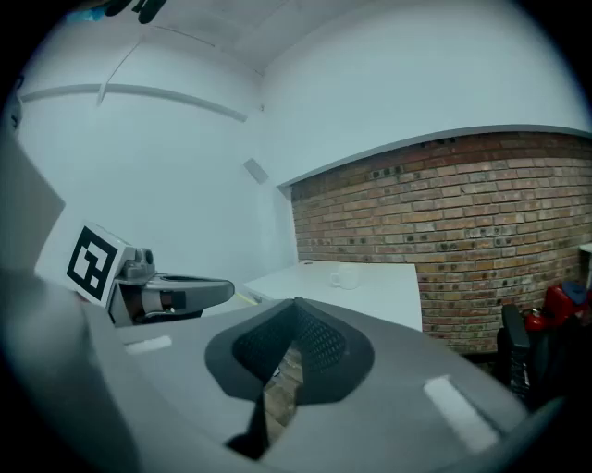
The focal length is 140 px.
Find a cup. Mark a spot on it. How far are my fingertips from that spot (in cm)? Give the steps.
Where the fingertips would meet: pixel (287, 300), depth ≈ 10.7 cm
Cup: pixel (346, 278), depth ≈ 55.2 cm
Ahead = object depth - fingertip depth = 55.2 - 10.7 = 44.5 cm
Right of the fingertips ≈ 21.6 cm
Down from the fingertips ≈ 13.2 cm
Straight-line distance = √(ahead² + right² + down²) = √(44.5² + 21.6² + 13.2²) = 51.2 cm
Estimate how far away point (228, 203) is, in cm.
98.8
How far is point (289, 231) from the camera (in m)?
1.218
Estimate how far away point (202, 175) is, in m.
0.853
